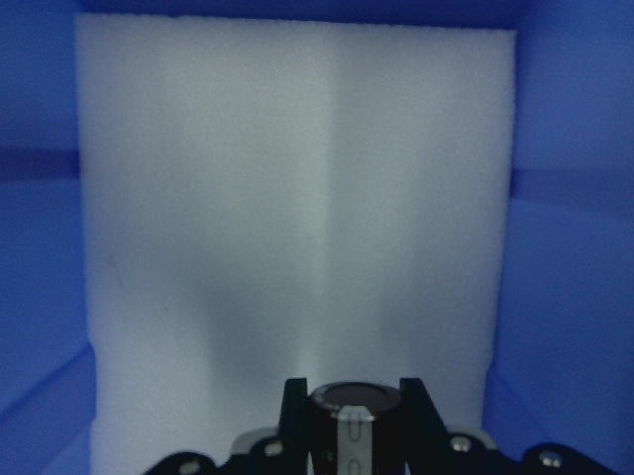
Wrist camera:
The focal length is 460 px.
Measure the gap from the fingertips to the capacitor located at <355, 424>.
3.7 centimeters
